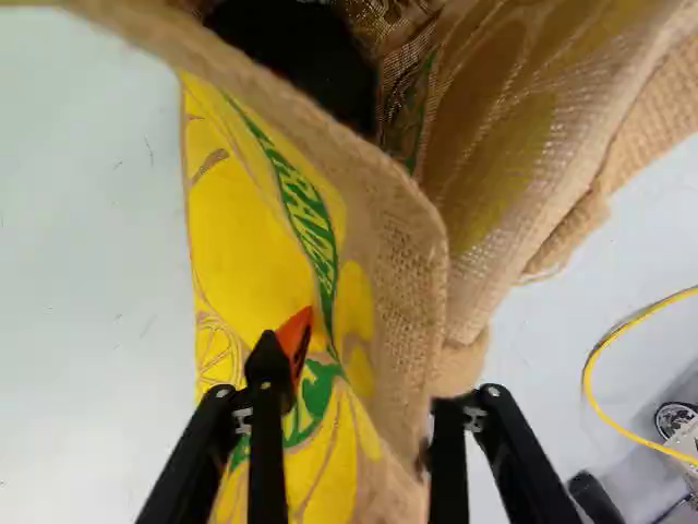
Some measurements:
the point at (512, 455) camera range ... 3.7 inches
farther from lens, the point at (156, 168) or the point at (520, 311) ... the point at (520, 311)
the point at (161, 424) depth estimate ... 14.1 inches
depth reading for the point at (611, 389) ... 19.8 inches
the point at (107, 421) distance from lens ... 13.5 inches
the point at (191, 452) camera range ... 3.7 inches
